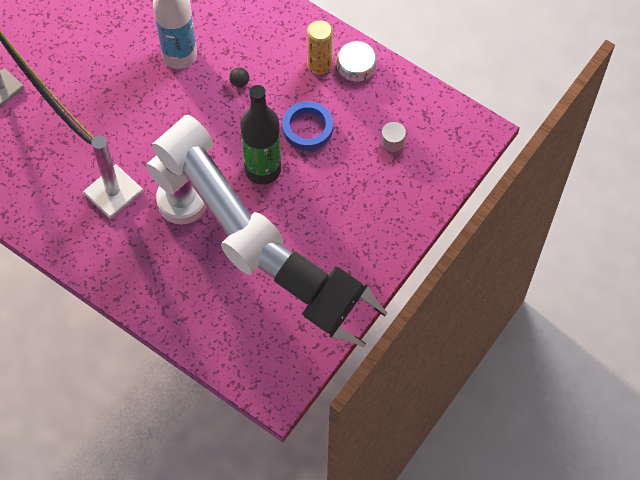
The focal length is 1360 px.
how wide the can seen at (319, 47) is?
Edge to edge, the can seen at (319, 47) spans 0.05 m.
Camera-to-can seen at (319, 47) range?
Measured from the camera, the can seen at (319, 47) is 2.82 m away.
